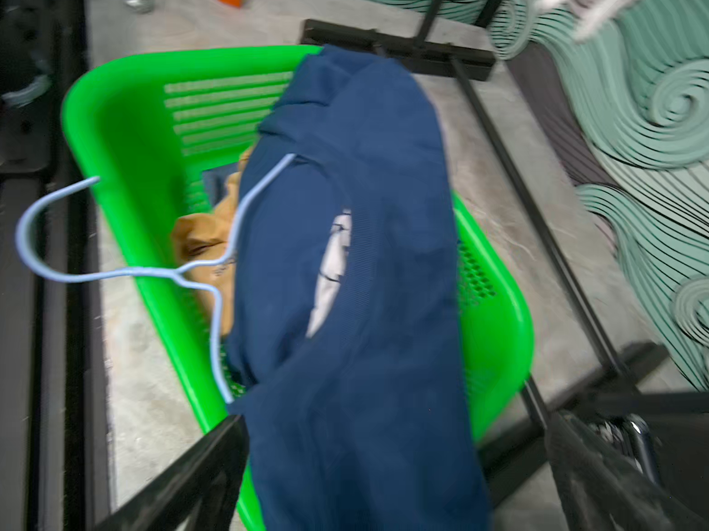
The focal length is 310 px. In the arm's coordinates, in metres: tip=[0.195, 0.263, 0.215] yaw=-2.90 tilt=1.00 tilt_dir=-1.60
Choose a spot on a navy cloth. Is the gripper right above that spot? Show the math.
Navy cloth: pixel (349, 317)
Spot straight below the gripper: (322, 426)
Error right in the picture ≈ 0.007 m
Error up in the picture ≈ 0.060 m
Picture right, in the arm's axes = (cos(yaw), sin(yaw)) = (cos(-2.90), sin(-2.90)) = (-0.971, -0.239)
Picture up, in the arm's axes = (-sin(yaw), cos(yaw)) = (0.239, -0.971)
Move = error right · picture right + error up · picture up = 0.007 · (-0.971, -0.239) + 0.060 · (0.239, -0.971) = (0.008, -0.060) m
Goal = tip + move = (0.195, 0.263) + (0.008, -0.060) = (0.203, 0.203) m
Length of the move = √(0.008² + (-0.060)²) = 0.061 m
Lined up (within 0.02 m)? 0.061 ≥ 0.02, so no
